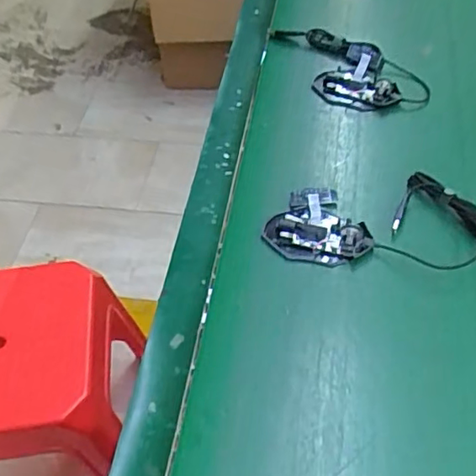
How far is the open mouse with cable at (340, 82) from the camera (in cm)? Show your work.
Endpoints: (271, 38), (425, 83)
True size ≈ 22.9 cm
Size in pixels = √((425 - 271)² + (83 - 38)²) = 160 px
Focal length ≈ 580 px
Depth = focal length · true size / size in pixels = 580 · 22.9 / 160 = 83.0 cm
